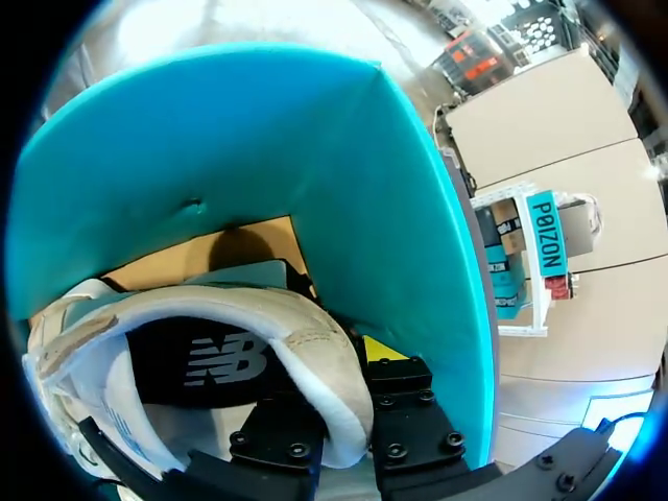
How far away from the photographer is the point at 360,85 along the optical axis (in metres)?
0.061

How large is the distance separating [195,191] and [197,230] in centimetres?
4.9

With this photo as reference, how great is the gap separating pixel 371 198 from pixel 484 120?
2.127 metres

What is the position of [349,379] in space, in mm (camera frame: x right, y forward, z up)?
(0, 63, -40)

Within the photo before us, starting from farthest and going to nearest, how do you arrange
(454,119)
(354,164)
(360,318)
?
(454,119) > (360,318) > (354,164)

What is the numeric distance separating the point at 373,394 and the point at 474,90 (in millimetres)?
4048

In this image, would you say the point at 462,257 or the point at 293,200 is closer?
the point at 462,257

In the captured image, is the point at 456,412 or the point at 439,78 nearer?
the point at 456,412

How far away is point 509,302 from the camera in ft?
3.248

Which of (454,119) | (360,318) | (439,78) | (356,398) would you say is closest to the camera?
(356,398)

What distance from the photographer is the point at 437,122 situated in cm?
180.1

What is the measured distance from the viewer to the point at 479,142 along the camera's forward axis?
1518 millimetres

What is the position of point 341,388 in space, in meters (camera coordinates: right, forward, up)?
(-0.002, 0.060, -0.041)

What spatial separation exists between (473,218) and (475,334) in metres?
0.336

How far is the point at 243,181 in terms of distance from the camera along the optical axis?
0.096m

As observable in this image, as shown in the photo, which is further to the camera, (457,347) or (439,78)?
(439,78)

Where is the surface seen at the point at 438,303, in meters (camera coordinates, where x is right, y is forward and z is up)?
(0.033, 0.074, -0.017)

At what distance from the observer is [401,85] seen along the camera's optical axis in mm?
1679

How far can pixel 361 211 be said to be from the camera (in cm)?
9.3

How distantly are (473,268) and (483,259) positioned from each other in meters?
0.340

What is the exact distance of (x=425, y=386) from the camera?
74 mm

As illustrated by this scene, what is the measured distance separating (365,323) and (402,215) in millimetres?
74

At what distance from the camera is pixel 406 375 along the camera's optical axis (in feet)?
0.246
